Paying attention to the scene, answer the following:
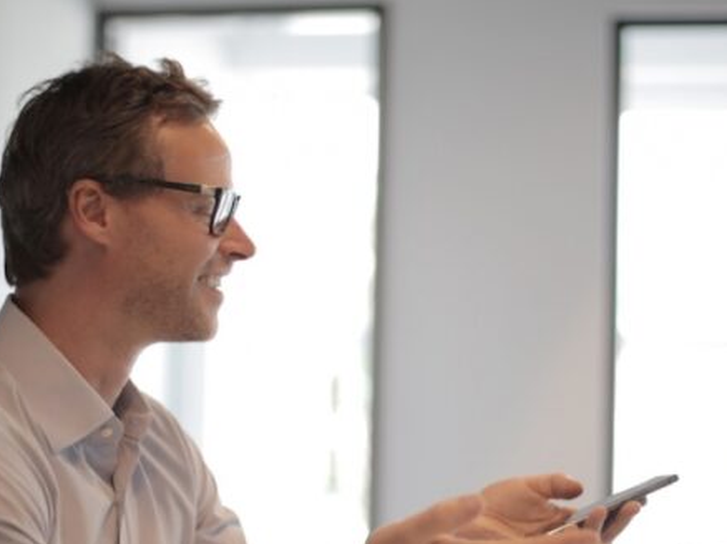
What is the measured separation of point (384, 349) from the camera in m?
5.23

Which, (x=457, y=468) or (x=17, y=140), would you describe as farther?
(x=457, y=468)

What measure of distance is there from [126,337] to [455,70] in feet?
10.9

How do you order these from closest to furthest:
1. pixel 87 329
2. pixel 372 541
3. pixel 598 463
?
1. pixel 372 541
2. pixel 87 329
3. pixel 598 463

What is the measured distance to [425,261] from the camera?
17.1ft

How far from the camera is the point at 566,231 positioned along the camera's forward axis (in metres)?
5.16

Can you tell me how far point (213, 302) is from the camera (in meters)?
2.18

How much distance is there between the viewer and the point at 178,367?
574 centimetres

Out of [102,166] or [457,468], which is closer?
[102,166]

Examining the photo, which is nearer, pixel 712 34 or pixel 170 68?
pixel 170 68

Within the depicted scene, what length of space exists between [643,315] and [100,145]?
5.47 meters

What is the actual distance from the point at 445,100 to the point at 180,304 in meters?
3.21

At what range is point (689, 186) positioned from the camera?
723cm

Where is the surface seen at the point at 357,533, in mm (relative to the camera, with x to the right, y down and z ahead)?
(-19, 858, 5344)

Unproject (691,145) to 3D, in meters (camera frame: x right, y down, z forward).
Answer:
(1.45, -0.56, 7.22)

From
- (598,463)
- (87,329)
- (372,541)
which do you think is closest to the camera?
(372,541)

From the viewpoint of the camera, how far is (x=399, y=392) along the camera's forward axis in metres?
5.21

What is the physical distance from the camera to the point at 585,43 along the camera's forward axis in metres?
5.20

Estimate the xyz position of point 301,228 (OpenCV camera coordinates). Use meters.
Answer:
(-0.21, -0.15, 5.58)

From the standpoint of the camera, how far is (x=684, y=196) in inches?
284

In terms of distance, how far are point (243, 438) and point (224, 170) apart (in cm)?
362

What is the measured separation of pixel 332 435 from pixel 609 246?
1144 millimetres

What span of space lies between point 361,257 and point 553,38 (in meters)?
0.96
